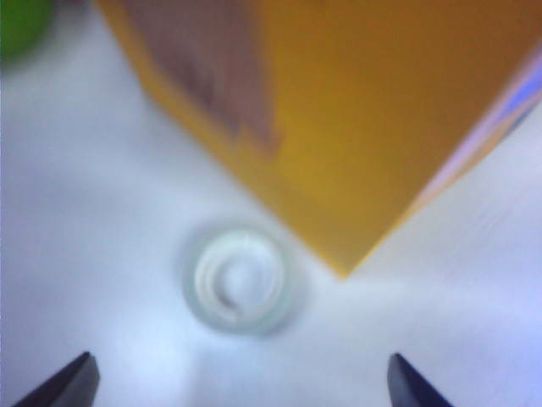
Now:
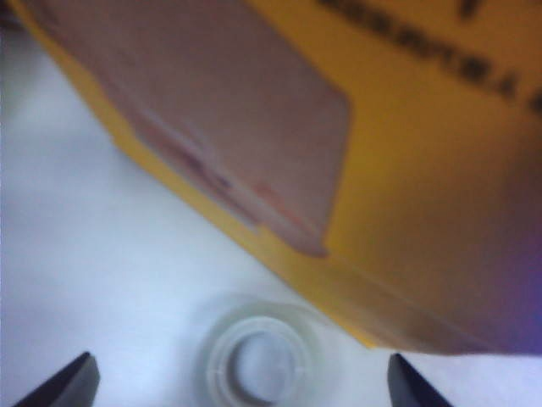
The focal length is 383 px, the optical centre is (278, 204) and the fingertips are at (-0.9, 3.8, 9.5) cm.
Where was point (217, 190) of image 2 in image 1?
[206, 99]
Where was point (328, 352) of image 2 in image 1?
[303, 279]
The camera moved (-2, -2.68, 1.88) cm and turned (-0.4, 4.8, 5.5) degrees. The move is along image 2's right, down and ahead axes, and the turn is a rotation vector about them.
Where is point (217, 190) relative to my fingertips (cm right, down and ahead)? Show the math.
In image 1: (206, 99)
Lens distortion: small
With the camera's turn undone = (206, 99) rotated by (0.4, -4.8, -5.5) degrees = (162, 103)
Shift in y = 103 - 190 = -87 px
Pixels from centre = 103 - 204 = -101 px
Depth = (focal length × move down - pixels from centre × move ahead) / shift = (383 × (-2.68) - (-101) × 1.88) / (-87) = (-1026.44 - (-189.88)) / (-87) = -836.56 / (-87) = 9.6 cm
Right of the camera = (x - centre x) × depth / focal length = (217 - 278) × 9.6 / 383 = -1.5 cm
Down from the camera = (y - centre y) × depth / focal length = (190 - 204) × 9.6 / 383 = -0.4 cm
Offset = (right, down, depth) - fingertips = (-1.5, -0.4, 9.6) - (-0.9, 3.8, 9.5) = (-0.6, -4.2, 0.1) cm
Between the fingers? no
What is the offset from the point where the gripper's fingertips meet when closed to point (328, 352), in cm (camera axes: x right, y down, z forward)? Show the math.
In image 1: (303, 279)
Lens distortion: small
With the camera's turn undone = (303, 279) rotated by (0.4, -4.8, -5.5) degrees = (278, 275)
Shift in y = 275 - 352 = -77 px
Pixels from centre = 275 - 204 = 71 px
Depth = (focal length × move down - pixels from centre × move ahead) / shift = (383 × (-2.68) - 71 × 1.88) / (-77) = (-1026.44 - 133.48) / (-77) = -1159.92 / (-77) = 15.1 cm
Right of the camera = (x - centre x) × depth / focal length = (328 - 278) × 15.1 / 383 = 2.0 cm
Down from the camera = (y - centre y) × depth / focal length = (352 - 204) × 15.1 / 383 = 5.8 cm
Offset = (right, down, depth) - fingertips = (2.0, 5.8, 15.1) - (-0.9, 3.8, 9.5) = (2.9, 2.0, 5.6) cm
Between the fingers? no
